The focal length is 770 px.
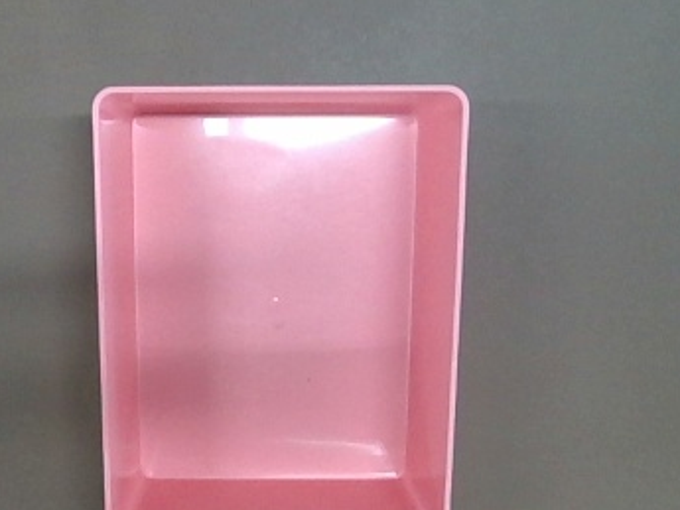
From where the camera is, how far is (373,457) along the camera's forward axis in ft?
2.075

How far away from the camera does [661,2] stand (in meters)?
0.607

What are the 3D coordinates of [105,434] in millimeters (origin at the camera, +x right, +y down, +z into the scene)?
(-162, 124, 507)

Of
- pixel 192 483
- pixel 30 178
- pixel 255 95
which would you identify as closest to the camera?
pixel 255 95

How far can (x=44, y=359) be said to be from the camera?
1.931ft

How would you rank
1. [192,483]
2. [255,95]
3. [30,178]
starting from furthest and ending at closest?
[192,483], [30,178], [255,95]

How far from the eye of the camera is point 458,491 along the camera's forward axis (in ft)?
2.118

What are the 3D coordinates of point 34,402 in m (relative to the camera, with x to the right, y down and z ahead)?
(-0.249, 0.121, 0.592)

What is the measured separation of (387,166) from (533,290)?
15.3cm

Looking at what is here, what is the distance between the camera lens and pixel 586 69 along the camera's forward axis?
607mm

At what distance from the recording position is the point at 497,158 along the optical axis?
1.998 feet

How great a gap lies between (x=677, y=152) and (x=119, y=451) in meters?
0.480

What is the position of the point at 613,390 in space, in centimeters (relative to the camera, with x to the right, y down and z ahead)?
(21.8, 11.1, 64.8)

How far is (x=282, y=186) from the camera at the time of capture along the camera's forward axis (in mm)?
592

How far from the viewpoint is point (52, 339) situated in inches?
23.11

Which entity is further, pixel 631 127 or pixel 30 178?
pixel 631 127

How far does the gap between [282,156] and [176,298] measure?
0.457 ft

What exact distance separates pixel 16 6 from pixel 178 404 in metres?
0.334

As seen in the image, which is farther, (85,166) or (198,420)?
(198,420)

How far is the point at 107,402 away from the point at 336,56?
0.305 meters

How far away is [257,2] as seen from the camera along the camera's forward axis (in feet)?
1.872

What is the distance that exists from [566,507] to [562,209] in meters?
0.249
